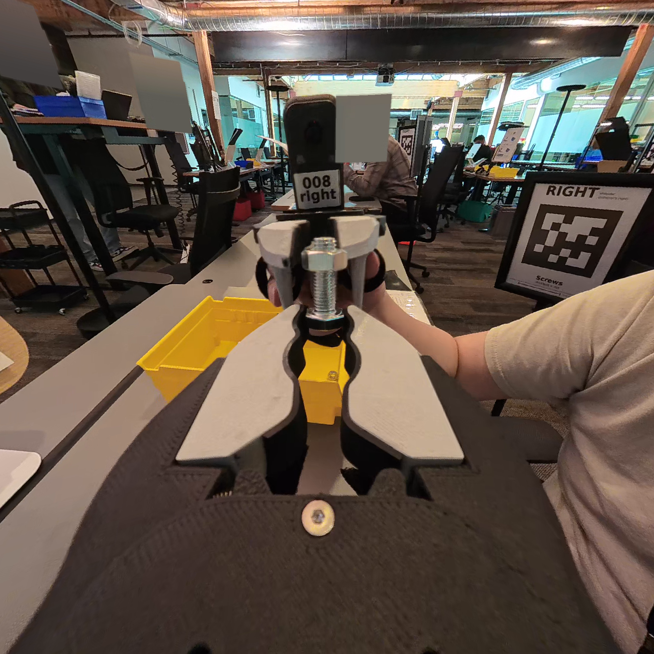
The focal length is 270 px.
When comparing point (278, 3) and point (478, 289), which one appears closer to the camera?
point (478, 289)

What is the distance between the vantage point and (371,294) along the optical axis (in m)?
0.27

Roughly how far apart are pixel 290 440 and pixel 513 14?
6.71 meters

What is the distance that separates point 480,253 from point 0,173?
20.314 feet

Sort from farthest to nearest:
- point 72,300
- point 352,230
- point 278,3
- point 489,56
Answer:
point 489,56 > point 278,3 > point 72,300 > point 352,230

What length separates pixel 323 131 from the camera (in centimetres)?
21.1

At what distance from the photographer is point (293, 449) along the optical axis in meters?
0.07

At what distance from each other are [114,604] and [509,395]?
0.44 metres

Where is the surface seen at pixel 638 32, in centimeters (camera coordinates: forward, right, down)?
(429.1, 486.6, -460.0)

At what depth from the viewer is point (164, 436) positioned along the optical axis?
0.225 feet

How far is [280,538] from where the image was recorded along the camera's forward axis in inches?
1.87

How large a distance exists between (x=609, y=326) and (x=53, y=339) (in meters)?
2.55

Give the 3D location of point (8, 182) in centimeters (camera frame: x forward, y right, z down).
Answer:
(367.4, -426.2, -194.1)

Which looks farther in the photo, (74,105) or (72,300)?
(72,300)

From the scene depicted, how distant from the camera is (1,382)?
30.8cm

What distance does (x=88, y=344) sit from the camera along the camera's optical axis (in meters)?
0.58

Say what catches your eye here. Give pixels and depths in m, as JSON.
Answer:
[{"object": "nut", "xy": [324, 260], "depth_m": 0.104}, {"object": "yellow bin", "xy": [198, 350], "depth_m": 0.512}, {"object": "counter", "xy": [88, 382], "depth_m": 0.488}, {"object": "bolt", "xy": [324, 283], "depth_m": 0.111}]

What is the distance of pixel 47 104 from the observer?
5.365 feet
